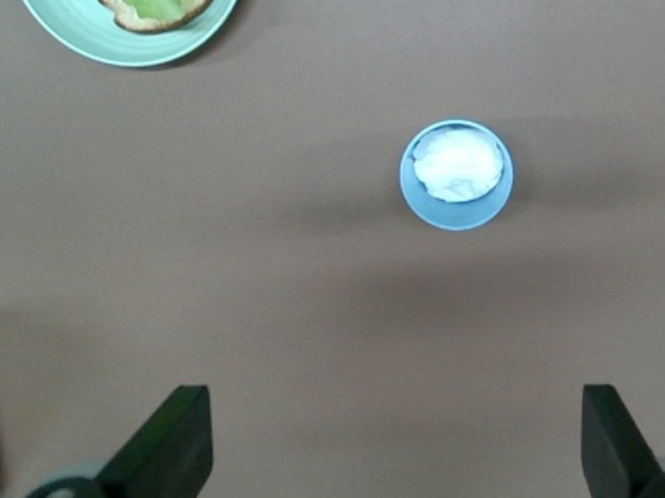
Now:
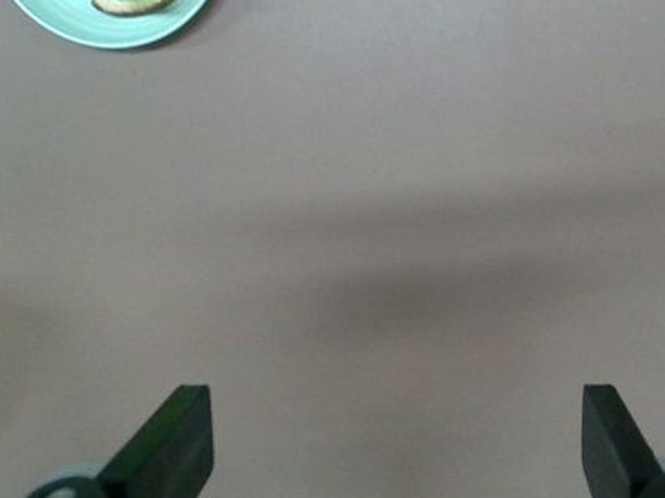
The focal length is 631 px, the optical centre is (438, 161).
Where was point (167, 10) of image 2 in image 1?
[190, 26]
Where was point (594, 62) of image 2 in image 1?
[634, 72]
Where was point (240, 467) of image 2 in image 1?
[270, 492]
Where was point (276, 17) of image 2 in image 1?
[300, 30]
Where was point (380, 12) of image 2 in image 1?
[408, 23]
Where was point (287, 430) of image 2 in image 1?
[317, 455]
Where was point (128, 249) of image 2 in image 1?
[155, 269]
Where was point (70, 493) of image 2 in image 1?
on the gripper
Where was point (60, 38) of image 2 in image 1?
[84, 56]
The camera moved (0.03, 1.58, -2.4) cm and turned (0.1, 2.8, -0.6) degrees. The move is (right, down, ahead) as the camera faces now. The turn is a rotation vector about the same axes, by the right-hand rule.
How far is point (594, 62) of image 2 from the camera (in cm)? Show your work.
Match in image 1: (634, 72)
Lens distortion: small
Corrected for the turn = (634, 72) rotated by (-0.1, -2.8, 0.6) degrees = (602, 76)
Disparity in y = 76 - 62 = 14 px
Pixels from centre = 76 - 161 = -85 px
Depth = (focal length * move down - pixels from centre * move ahead) / disparity = (631 * 1.58 - (-85) * (-2.4)) / 14 = (996.98 - 204) / 14 = 792.98 / 14 = 56.6 cm
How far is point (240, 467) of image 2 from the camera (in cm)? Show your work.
Match in image 1: (270, 492)
Lens distortion: small
Corrected for the turn = (270, 492) rotated by (-0.1, -2.8, 0.6) degrees = (233, 496)
Disparity in y = 496 - 467 = 29 px
Pixels from centre = 496 - 161 = 335 px
Depth = (focal length * move down - pixels from centre * move ahead) / disparity = (631 * 1.58 - 335 * (-2.4)) / 29 = (996.98 - (-804)) / 29 = 1800.98 / 29 = 62.1 cm
